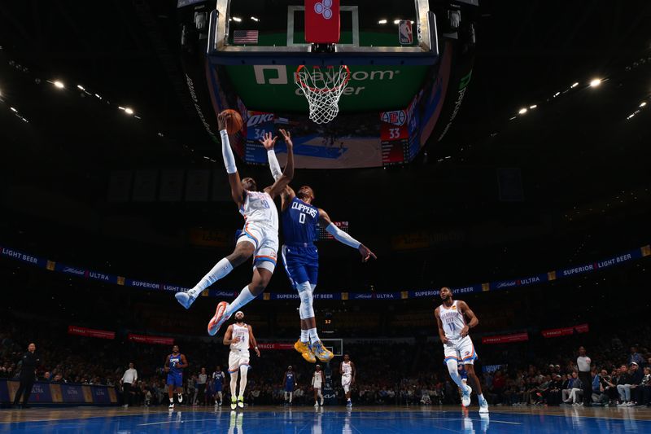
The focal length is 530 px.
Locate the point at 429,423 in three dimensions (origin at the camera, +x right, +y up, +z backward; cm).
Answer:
(126, -250, -639)

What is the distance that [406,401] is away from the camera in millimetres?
27719

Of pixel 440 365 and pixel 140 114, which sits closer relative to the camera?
pixel 140 114

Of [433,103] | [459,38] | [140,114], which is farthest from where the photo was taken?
[140,114]

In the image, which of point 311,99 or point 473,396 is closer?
point 311,99

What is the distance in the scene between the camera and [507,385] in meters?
25.3

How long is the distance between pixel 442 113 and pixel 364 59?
250 inches

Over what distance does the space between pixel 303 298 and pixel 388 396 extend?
77.1 ft

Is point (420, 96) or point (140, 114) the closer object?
point (420, 96)

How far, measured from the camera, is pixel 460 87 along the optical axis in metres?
12.0

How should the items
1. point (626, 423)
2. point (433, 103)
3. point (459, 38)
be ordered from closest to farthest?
point (626, 423), point (459, 38), point (433, 103)

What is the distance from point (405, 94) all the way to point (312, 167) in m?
3.27

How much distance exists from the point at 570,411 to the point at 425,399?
16.8 metres

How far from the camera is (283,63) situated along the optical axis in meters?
6.96

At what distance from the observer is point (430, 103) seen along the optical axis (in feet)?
43.3

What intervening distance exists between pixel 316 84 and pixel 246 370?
7038mm

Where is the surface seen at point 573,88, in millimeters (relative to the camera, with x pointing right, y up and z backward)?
(8573, 4448, -18219)

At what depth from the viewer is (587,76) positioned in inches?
706

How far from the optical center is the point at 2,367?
18031mm

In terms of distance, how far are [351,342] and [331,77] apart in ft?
81.8

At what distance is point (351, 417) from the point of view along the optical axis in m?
8.20

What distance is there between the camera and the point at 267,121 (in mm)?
14305

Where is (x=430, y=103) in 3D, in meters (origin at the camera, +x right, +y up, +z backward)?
(2.64, 2.84, -13.20)
